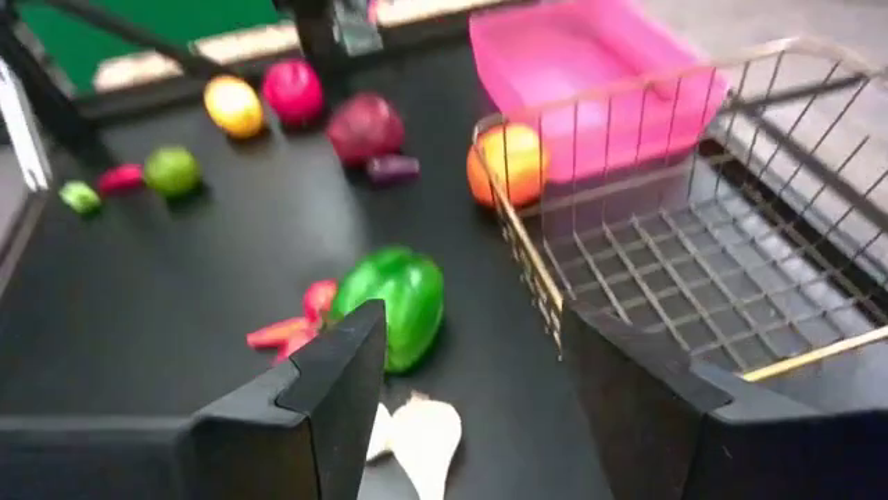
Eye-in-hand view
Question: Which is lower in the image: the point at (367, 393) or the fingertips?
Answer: The point at (367, 393)

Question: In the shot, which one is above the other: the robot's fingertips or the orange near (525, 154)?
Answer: The orange near (525, 154)

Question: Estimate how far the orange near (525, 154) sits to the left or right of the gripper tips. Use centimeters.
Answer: Right: 6.0 cm

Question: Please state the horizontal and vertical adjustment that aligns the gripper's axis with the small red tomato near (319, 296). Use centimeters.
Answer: Left: 10.7 cm, then down: 10.6 cm

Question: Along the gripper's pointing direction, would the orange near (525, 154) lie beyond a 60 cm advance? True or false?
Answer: False

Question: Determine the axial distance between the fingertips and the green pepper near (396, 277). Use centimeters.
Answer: 18.4 cm

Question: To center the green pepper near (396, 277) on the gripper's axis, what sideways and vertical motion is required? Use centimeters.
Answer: Left: 4.2 cm, then down: 7.1 cm

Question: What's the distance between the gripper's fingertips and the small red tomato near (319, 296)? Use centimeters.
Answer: 27.0 cm

